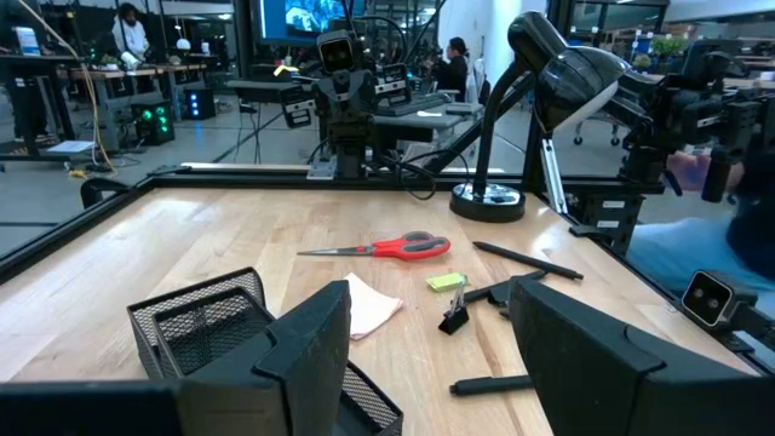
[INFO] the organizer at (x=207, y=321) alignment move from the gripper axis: left by 6.0 in and down by 4.7 in
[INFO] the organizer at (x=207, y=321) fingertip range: 9.9 in
